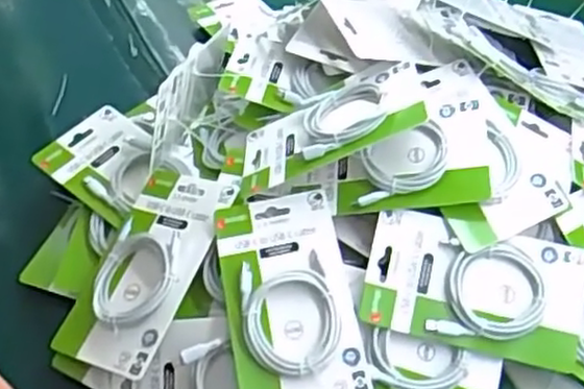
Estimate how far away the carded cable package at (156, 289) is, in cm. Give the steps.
Edges: (195, 177), (94, 366)
Actual span ≈ 19.2 cm
Span in the image = √((195 - 94)² + (366 - 177)²) = 214 px
Focal length ≈ 720 px
Depth = focal length · actual span / span in the image = 720 · 19.2 / 214 = 64.6 cm
